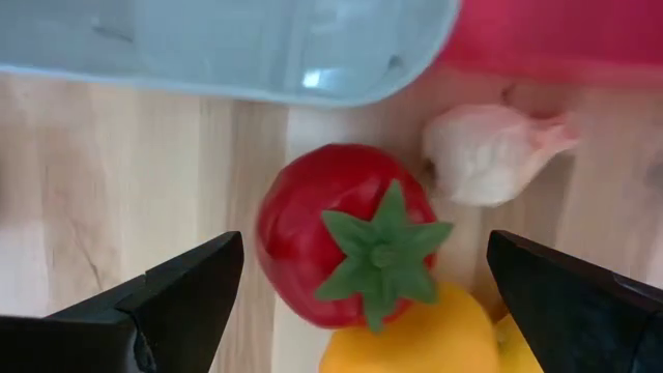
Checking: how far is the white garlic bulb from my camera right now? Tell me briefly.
Roughly 114 mm from the viewpoint.
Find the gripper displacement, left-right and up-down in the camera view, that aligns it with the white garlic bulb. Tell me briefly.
42 mm right and 27 mm up, then it's aligned.
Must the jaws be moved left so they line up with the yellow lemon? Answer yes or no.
no
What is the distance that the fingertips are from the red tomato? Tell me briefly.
Something like 13 mm.
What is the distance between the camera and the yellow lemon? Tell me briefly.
It's roughly 125 mm from the lens.
